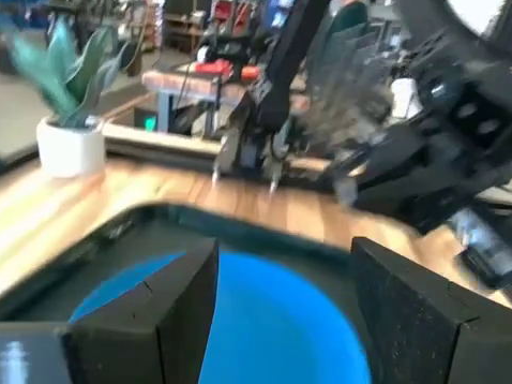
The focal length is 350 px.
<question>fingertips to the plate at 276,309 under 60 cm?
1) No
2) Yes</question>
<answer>2)</answer>
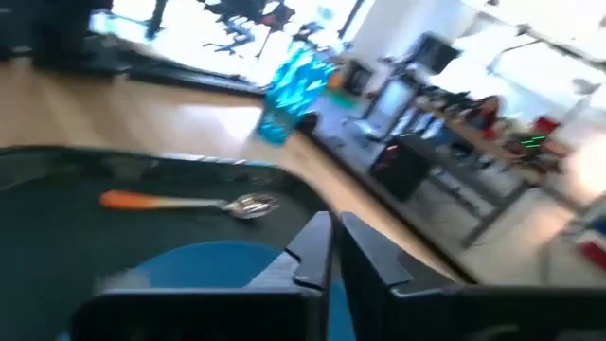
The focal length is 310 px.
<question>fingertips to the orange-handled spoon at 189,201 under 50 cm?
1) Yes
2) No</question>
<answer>1)</answer>
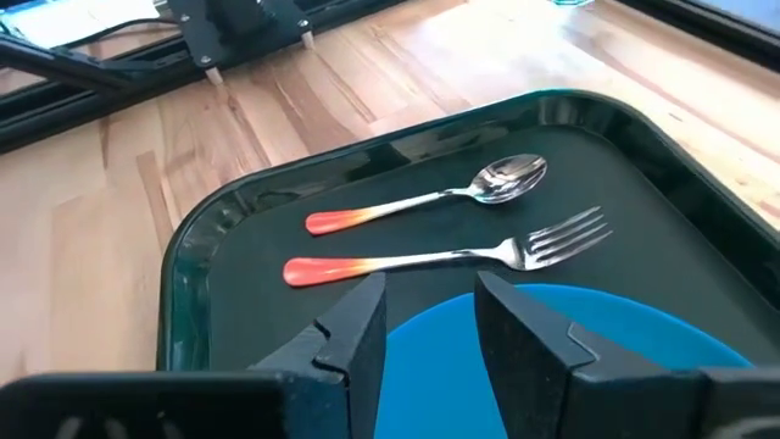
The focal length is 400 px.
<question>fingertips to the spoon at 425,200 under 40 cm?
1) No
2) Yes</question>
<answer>2)</answer>
